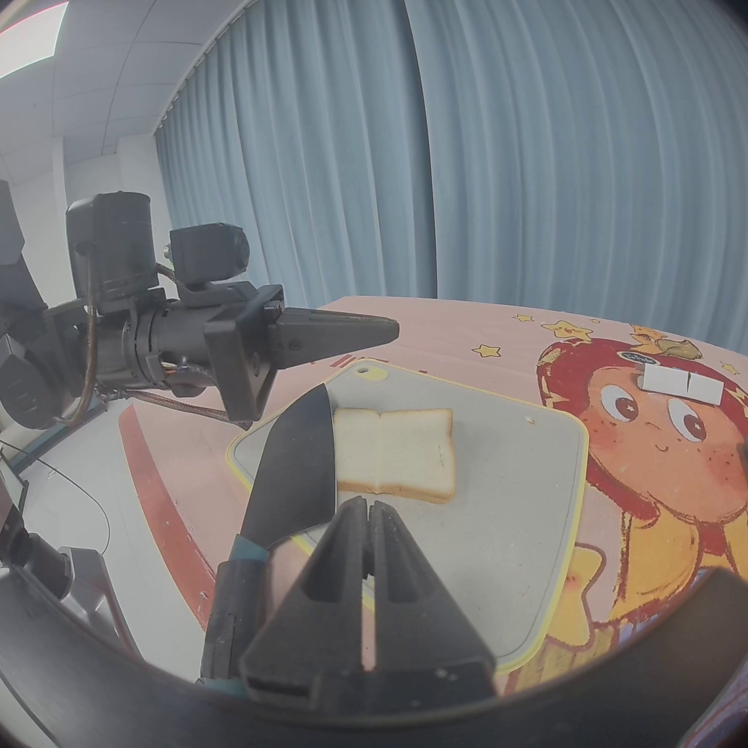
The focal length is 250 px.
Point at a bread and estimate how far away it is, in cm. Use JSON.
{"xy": [398, 453], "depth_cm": 17.0}
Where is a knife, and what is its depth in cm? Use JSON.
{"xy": [294, 492], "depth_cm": 15.1}
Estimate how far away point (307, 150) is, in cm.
100.4
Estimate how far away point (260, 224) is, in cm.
147.7
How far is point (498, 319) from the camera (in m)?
0.401
